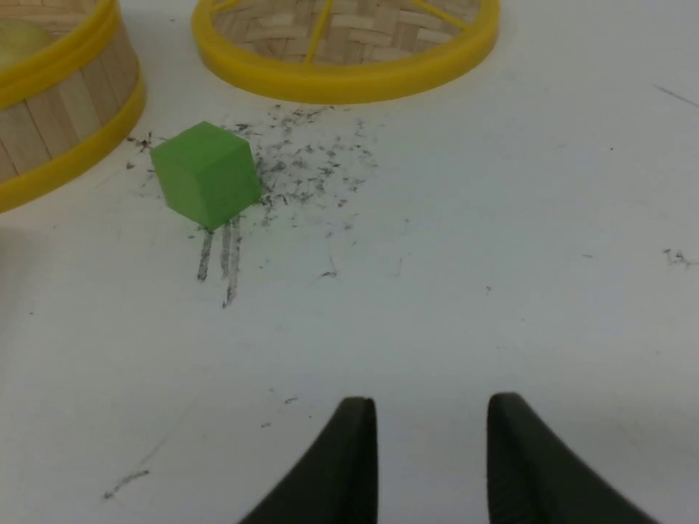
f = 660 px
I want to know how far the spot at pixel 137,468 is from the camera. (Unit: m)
Approximately 0.219 m.
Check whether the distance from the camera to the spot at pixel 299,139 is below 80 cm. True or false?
True
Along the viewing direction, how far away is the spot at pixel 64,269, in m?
Its depth is about 0.289 m.
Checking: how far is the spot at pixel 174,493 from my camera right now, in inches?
Depth: 8.3 in.
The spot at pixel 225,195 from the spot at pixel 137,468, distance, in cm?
That's roughly 12.4 cm.
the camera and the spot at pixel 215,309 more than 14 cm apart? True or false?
True
